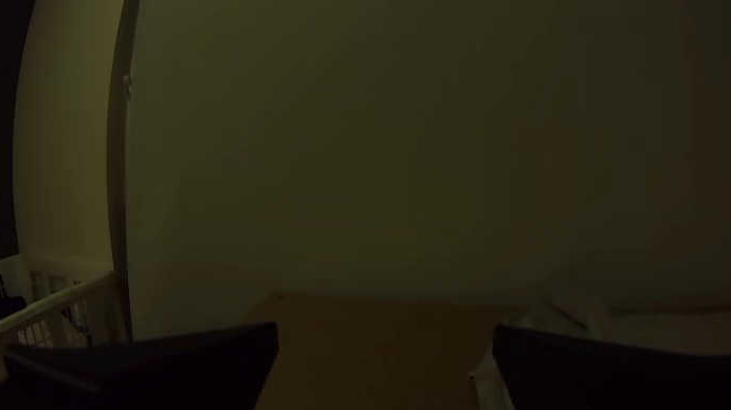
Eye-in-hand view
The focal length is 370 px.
Input: What's the camera depth reading for the surface at [595, 300] (inches)? Return JSON.
Output: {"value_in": 20.5}
Input: is the surface at [622, 173] more distant from the lens than the surface at [221, 293]
Return JSON.
Output: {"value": false}
Input: So how far away from us is the surface at [549, 168] in this picture (inches)? Return JSON.
Output: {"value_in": 21.2}
Input: camera to the surface at [623, 125] distance pls
Use inches. Return JSON.
Output: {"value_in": 20.0}
Input: I need to know: is the surface at [311, 319] over 37 in from the camera? Return JSON.
Output: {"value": false}
Input: If you stretched a string from the surface at [311, 319] straight to the surface at [619, 248], how long would it be (inches)? Return JSON.
Output: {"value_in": 20.9}
Input: What depth would a depth sensor at the camera report for the surface at [619, 248] (inches)? Return JSON.
Output: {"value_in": 20.8}
Input: Using depth, how far is the surface at [623, 125] from the surface at [221, 293] (inches)? Return JSON.
Output: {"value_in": 31.1}
